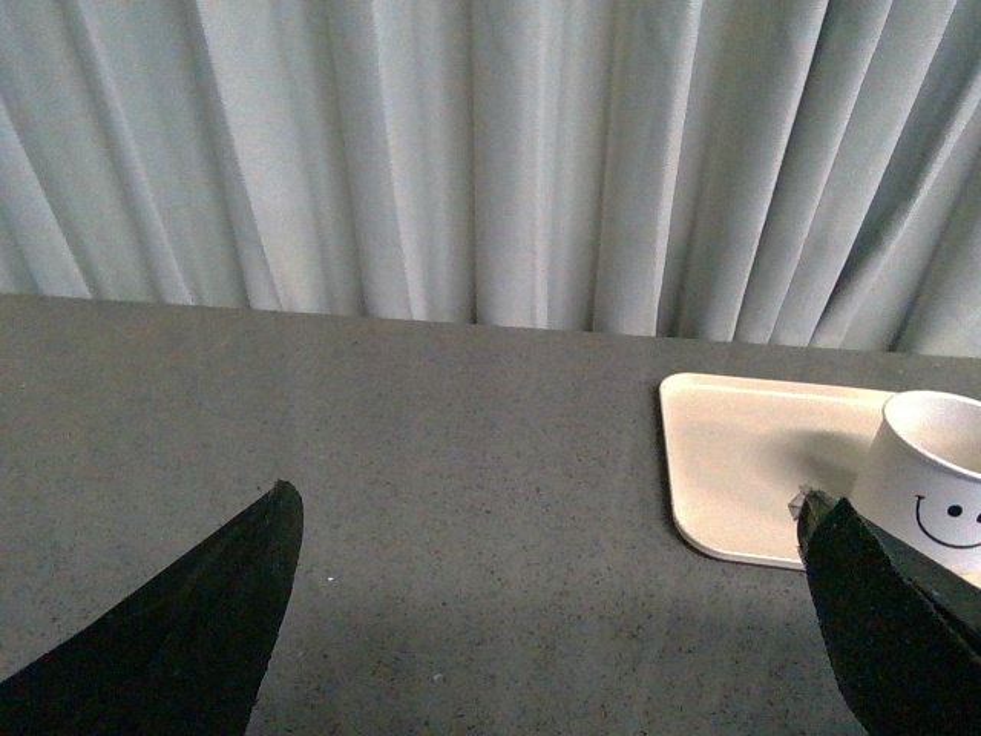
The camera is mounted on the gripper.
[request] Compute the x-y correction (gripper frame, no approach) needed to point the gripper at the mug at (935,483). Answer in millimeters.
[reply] Right: 256 mm, down: 165 mm.
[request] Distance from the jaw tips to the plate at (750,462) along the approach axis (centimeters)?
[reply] Approximately 31.2 cm.
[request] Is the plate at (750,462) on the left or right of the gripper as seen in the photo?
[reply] Right.
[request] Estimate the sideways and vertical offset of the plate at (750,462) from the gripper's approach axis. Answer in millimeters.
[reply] Right: 201 mm, down: 235 mm.
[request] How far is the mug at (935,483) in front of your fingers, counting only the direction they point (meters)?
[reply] Approximately 0.201 m.
